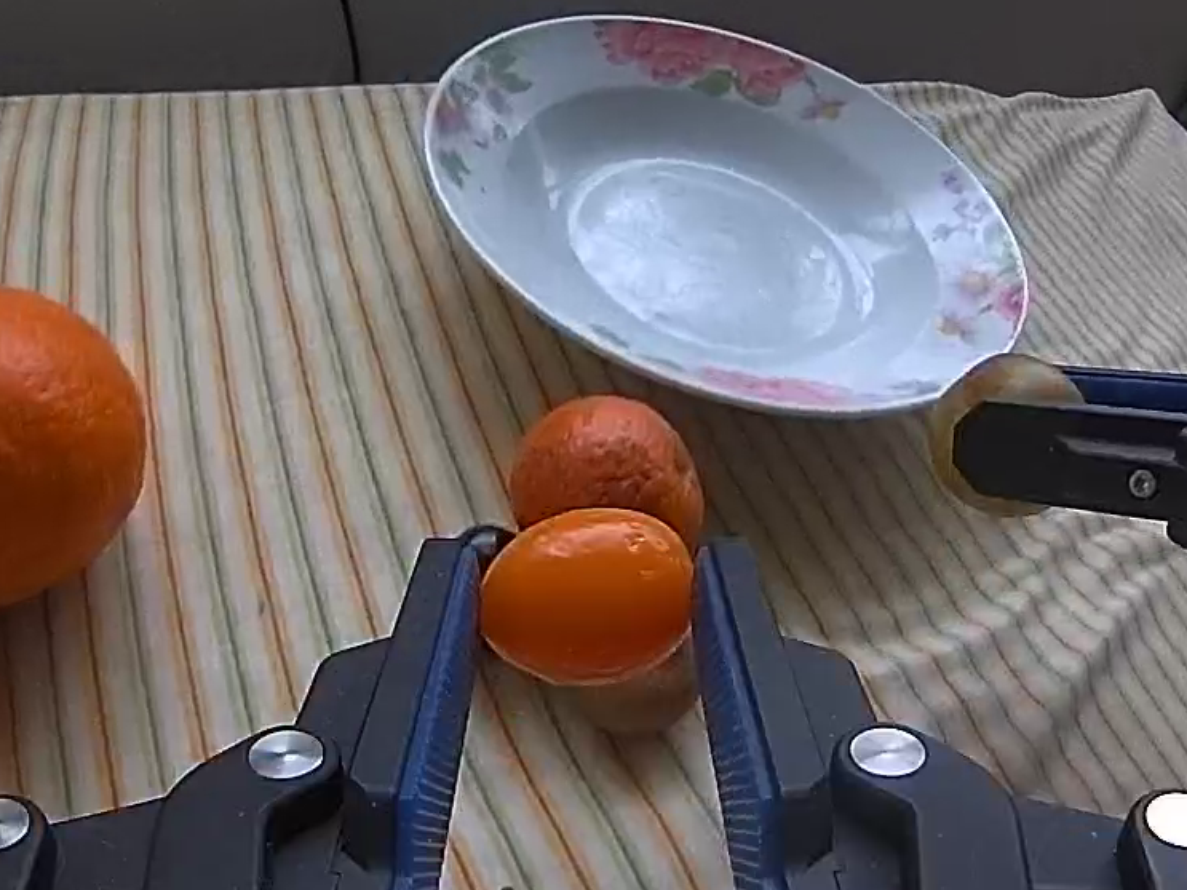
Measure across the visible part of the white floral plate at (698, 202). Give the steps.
Physical span ≈ 17.1 cm
Edges: (430, 106), (1019, 327)
Span in the image = √((1019 − 430)² + (327 − 106)²) = 629 px
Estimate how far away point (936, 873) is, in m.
0.061
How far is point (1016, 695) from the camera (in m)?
0.193
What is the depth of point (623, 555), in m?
0.119
